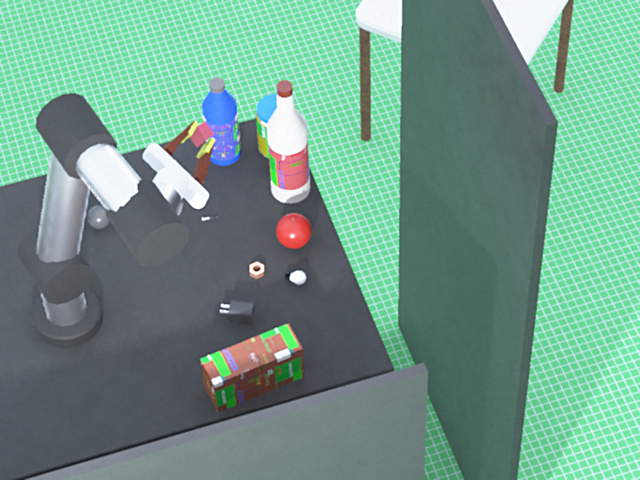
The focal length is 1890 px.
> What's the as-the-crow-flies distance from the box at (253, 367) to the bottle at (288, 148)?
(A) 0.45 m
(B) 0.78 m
A
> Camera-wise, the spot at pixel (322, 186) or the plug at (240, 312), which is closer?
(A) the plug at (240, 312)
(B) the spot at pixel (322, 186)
A
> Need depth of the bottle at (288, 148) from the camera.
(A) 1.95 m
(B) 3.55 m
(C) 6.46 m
B
